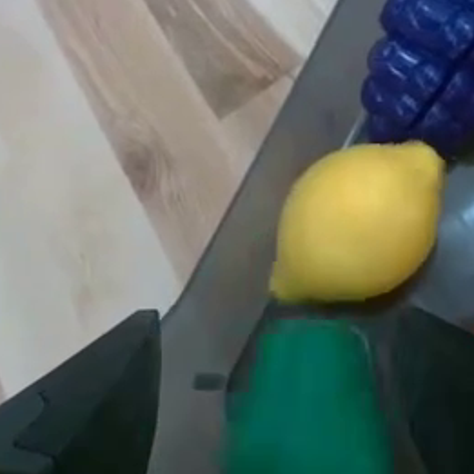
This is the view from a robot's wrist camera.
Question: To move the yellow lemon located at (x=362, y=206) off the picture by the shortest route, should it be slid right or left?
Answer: right

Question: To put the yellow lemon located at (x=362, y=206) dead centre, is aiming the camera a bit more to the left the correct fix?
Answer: no

